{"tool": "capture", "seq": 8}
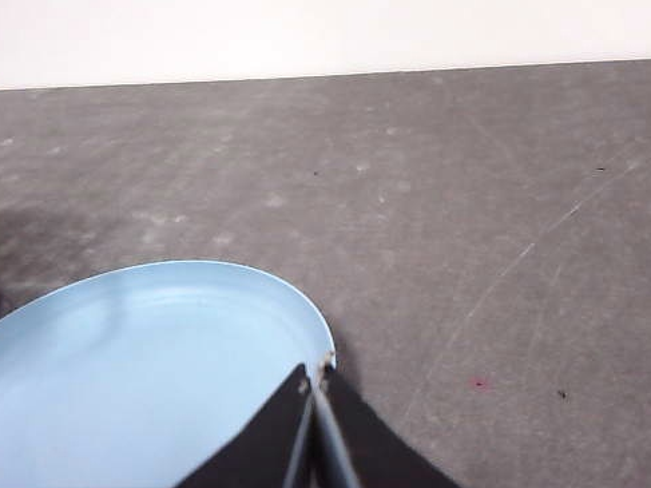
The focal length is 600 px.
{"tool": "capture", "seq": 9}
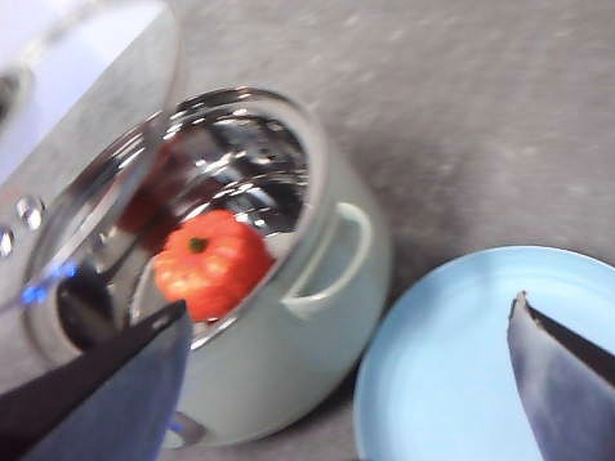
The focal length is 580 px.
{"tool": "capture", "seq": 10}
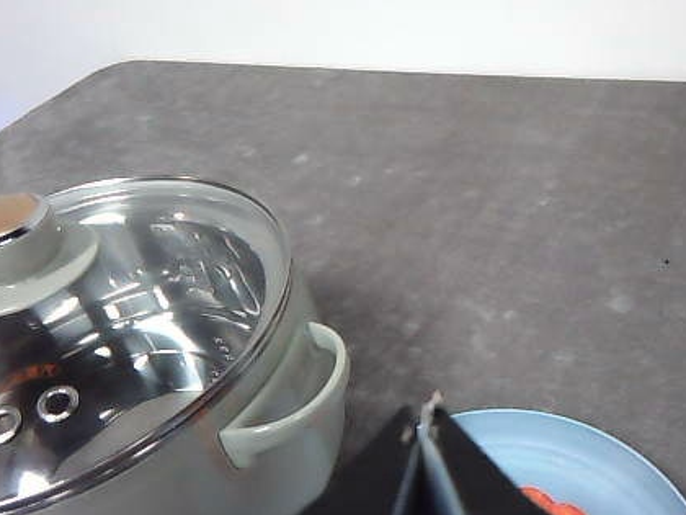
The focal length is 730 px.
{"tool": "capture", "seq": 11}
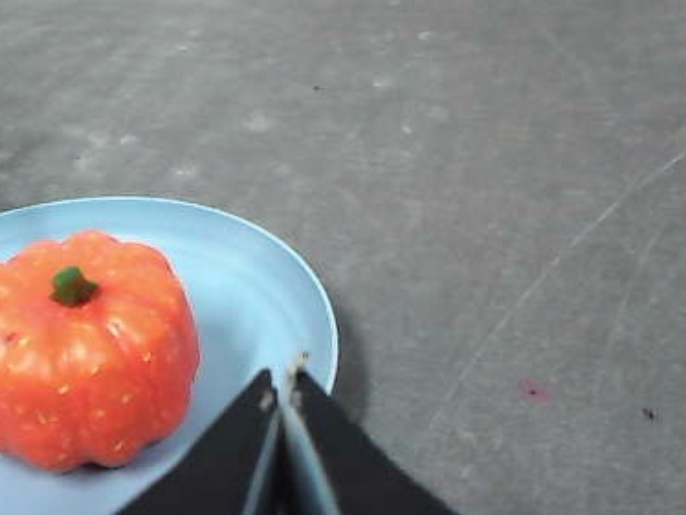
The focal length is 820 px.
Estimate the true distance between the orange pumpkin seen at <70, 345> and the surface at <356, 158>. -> approx. 227 millimeters
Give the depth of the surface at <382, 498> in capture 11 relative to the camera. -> approx. 90 millimeters
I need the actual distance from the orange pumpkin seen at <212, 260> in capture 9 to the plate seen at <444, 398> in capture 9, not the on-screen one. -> approx. 320 millimeters
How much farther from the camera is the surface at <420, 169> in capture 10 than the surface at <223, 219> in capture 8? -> 222 millimeters
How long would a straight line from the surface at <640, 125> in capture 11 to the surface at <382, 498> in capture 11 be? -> approx. 403 millimeters
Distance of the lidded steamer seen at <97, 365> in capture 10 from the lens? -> approx. 472 millimeters
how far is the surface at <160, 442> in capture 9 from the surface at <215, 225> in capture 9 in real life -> approx. 361 millimeters
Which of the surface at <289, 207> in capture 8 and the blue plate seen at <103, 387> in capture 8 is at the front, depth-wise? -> the blue plate seen at <103, 387> in capture 8
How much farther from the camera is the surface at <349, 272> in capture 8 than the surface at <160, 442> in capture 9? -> 326 millimeters
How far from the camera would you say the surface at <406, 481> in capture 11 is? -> approx. 95 millimeters
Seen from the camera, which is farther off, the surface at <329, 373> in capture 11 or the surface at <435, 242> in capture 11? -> the surface at <435, 242> in capture 11
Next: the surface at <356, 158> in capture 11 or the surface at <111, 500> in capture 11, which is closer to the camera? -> the surface at <111, 500> in capture 11
